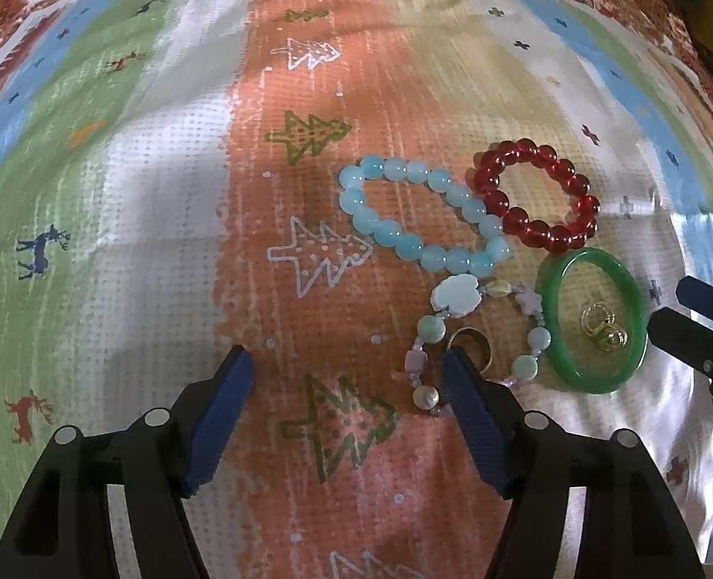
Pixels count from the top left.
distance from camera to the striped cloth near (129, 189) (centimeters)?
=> 13.1
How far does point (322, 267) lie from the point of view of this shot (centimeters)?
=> 13.3
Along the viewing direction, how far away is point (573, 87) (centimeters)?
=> 19.9
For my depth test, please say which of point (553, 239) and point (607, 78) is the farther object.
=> point (607, 78)
